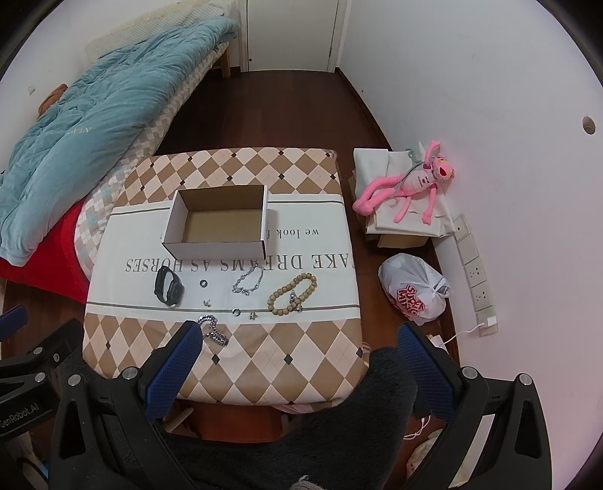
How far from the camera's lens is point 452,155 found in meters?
0.683

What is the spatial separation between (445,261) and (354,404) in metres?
0.742

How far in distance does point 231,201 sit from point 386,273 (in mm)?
636

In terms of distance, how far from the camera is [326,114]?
1399 mm

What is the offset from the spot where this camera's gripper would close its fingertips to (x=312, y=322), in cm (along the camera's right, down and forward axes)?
(2.0, 7.5, 25.1)

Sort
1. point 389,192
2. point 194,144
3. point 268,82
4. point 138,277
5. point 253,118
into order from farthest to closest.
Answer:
point 268,82, point 253,118, point 194,144, point 389,192, point 138,277

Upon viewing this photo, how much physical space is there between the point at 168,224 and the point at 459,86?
1.000 meters

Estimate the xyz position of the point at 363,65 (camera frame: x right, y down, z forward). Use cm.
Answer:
(47.2, -140.2, 123.6)

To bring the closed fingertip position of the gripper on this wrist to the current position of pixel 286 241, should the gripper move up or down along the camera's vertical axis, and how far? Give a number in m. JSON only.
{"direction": "up", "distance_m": 0.065}

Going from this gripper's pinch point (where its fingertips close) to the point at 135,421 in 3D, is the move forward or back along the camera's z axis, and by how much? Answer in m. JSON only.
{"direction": "back", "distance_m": 0.089}

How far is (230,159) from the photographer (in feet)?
1.731

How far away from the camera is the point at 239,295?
1.282ft

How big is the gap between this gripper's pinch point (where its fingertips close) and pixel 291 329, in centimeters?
25.9

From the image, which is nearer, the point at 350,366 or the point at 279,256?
the point at 350,366

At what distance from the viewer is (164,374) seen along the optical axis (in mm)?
67

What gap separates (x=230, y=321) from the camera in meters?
0.370

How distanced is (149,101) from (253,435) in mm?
1172

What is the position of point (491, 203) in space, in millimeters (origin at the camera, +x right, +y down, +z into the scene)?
(610, -167, 538)

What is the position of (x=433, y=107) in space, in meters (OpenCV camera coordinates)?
(0.562, -0.623, 0.705)

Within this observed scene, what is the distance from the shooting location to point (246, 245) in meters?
0.369

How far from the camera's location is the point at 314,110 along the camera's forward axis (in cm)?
141.2

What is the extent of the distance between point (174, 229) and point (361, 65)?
1773 mm

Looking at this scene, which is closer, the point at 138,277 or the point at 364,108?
the point at 138,277

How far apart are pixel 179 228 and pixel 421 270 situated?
2.515ft

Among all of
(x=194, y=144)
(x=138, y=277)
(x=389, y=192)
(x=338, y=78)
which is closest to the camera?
(x=138, y=277)

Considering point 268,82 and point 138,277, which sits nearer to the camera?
point 138,277

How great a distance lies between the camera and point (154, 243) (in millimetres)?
418
